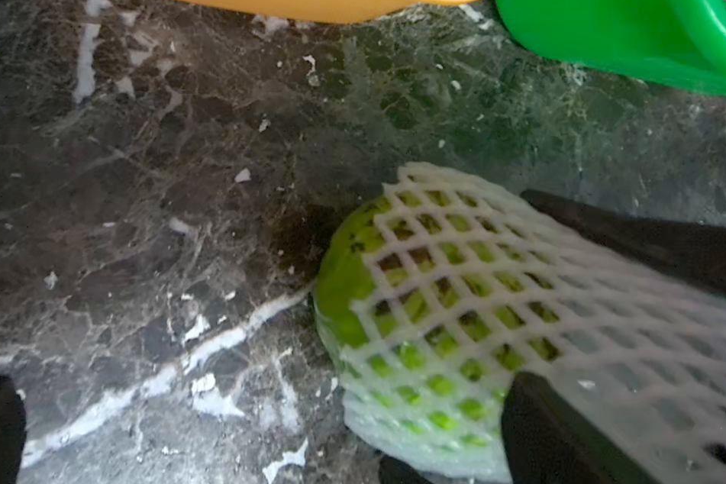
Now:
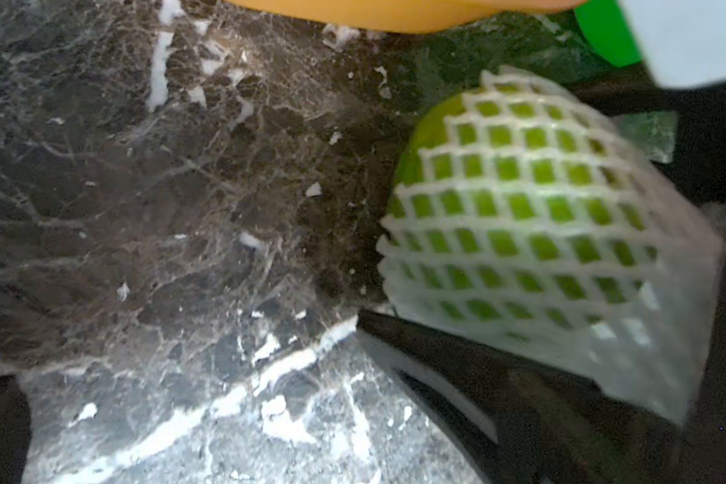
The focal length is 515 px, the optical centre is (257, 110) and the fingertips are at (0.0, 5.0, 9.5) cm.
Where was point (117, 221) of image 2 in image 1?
[44, 211]
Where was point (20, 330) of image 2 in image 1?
out of view
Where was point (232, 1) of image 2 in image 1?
out of view
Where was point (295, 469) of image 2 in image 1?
[225, 442]
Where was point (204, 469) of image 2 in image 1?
[135, 446]
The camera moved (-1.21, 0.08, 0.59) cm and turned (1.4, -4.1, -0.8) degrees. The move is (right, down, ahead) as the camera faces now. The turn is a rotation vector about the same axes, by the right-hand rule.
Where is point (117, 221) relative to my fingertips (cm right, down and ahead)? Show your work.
Same point in image 1: (44, 211)
Lens distortion: small
Without the rotation = (44, 211) rotated by (-1.4, 4.1, 0.8) degrees = (84, 219)
Shift in x = 84 − 117 = -33 px
Pixels from centre = 84 − 257 = -173 px
Depth = (focal length × move right − pixels from centre × move ahead) / shift = (515 × (-1.21) − (-173) × 0.59) / (-33) = (-623.15 − (-102.07)) / (-33) = -521.08 / (-33) = 15.8 cm
Right of the camera ≈ -4.3 cm
Down from the camera ≈ 3.2 cm
From the fingertips = (right, down, depth) − fingertips = (-4.3, 3.2, 15.8) − (0.0, 5.0, 9.5) = (-4.3, -1.8, 6.3) cm
Between the fingers? no
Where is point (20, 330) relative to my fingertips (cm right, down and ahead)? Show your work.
Same point in image 1: out of view, so can't triangulate
Depth by eye ≈ 14.3 cm
Right of the camera ≈ -6.6 cm
Down from the camera ≈ 5.7 cm
From the fingertips = (right, down, depth) − fingertips = (-6.6, 5.7, 14.3) − (0.0, 5.0, 9.5) = (-6.6, 0.7, 4.8) cm
Between the fingers? no
